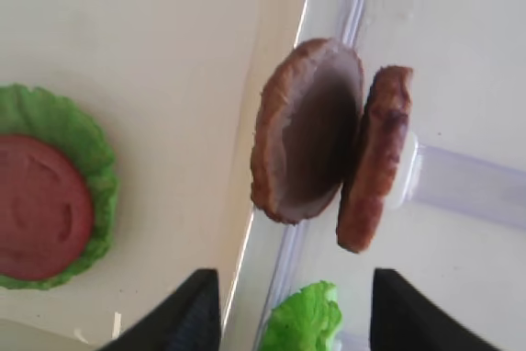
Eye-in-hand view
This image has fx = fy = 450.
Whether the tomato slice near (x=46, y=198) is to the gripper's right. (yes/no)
no
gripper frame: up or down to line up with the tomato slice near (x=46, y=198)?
Go down.
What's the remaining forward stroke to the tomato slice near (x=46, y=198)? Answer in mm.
That'd be 136 millimeters.
